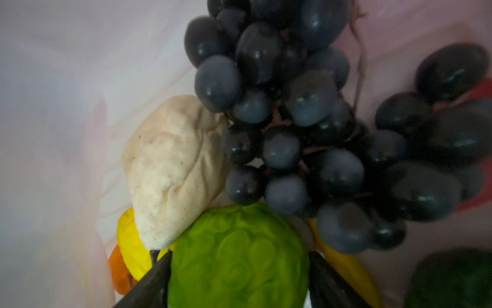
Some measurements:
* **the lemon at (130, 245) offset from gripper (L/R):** 8.1 cm to the left
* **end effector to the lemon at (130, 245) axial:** 2.2 cm
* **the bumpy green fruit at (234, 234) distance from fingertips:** 2.6 cm
